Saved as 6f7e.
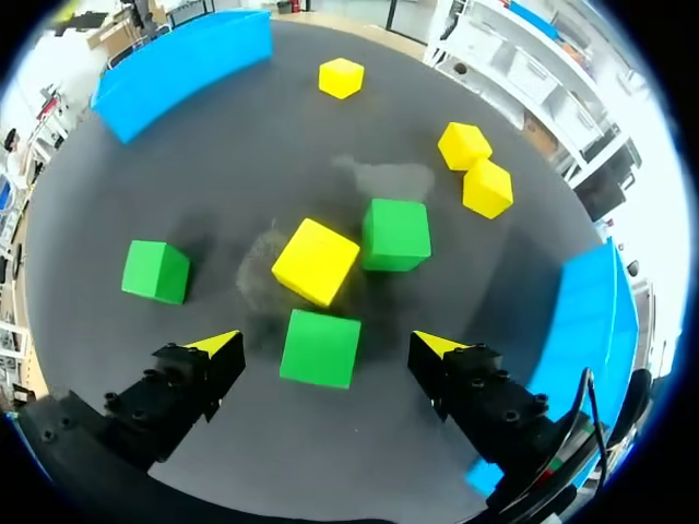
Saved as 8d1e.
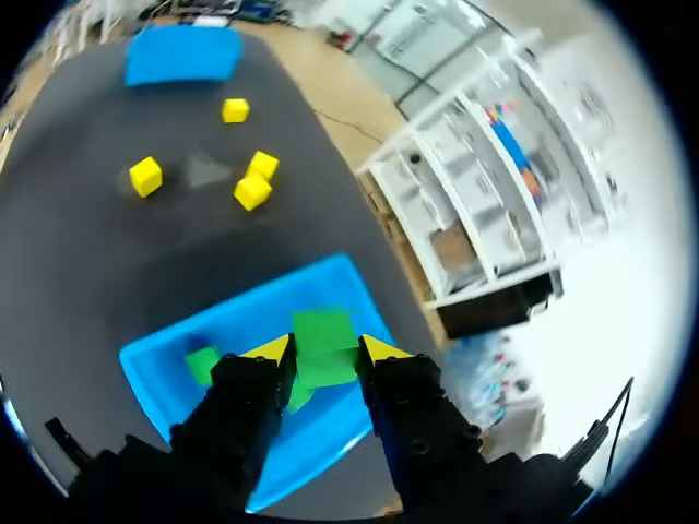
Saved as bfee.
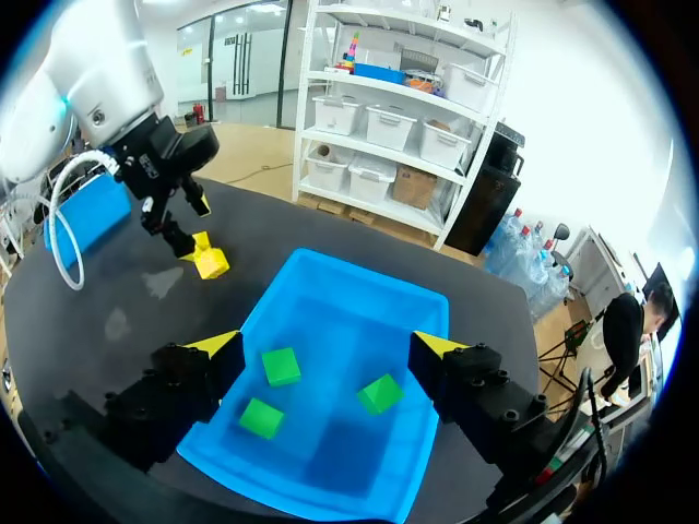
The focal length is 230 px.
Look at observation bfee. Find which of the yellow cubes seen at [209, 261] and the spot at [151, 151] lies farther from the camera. The yellow cubes seen at [209, 261].
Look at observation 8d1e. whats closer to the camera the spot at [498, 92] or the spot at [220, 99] The spot at [220, 99].
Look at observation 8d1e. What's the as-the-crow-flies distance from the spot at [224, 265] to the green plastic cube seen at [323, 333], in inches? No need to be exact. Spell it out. Seven inches.
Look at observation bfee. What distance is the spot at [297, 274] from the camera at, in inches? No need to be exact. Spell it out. Ten inches.
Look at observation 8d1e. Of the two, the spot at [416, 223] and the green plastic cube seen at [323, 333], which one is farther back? The spot at [416, 223].
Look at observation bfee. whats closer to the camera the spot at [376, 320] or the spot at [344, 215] The spot at [376, 320].
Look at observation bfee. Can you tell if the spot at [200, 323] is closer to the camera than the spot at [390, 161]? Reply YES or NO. YES.
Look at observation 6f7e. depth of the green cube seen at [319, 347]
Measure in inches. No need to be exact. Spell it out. Three inches.
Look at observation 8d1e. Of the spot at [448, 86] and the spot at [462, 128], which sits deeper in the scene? The spot at [448, 86].
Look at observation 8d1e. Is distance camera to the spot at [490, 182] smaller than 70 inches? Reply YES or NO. YES.
